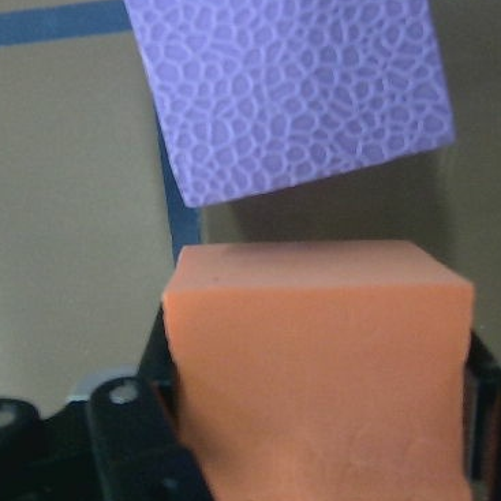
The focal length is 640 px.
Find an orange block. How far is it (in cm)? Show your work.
Pixel: (320, 354)
Edges: (178, 372), (462, 372)
Span in pixels = 462 - 178 = 284 px
True span ≈ 5.5 cm
Depth = focal length * true span / span in pixels = 640 * 5.5 / 284 = 12.4 cm
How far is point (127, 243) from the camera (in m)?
0.205
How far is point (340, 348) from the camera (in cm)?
12.2
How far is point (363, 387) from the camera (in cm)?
12.3
